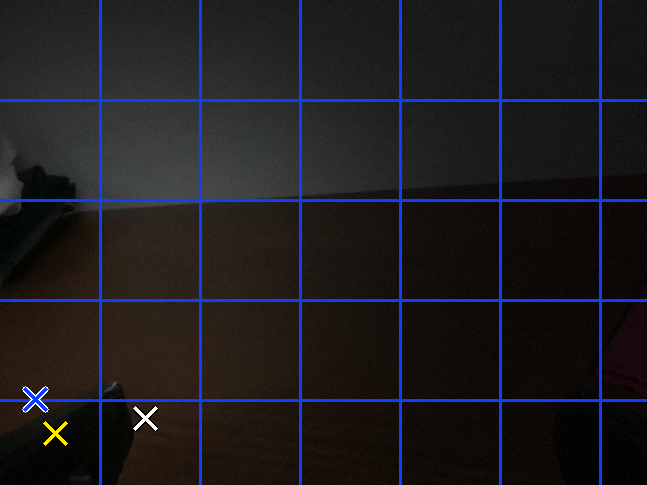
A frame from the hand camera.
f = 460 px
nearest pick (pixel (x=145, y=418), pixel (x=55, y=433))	pixel (x=55, y=433)
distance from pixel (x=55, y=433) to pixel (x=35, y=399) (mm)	386
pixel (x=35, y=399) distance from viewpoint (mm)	389
